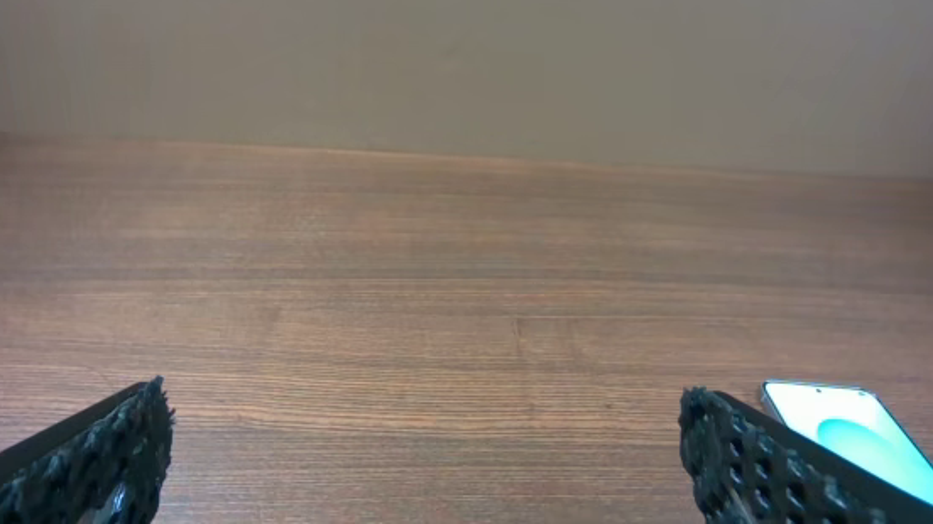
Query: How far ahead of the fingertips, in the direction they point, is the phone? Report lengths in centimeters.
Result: 16 centimeters.
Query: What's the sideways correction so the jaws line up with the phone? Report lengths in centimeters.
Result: Right 23 centimeters.
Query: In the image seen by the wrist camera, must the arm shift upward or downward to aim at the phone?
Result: Down.
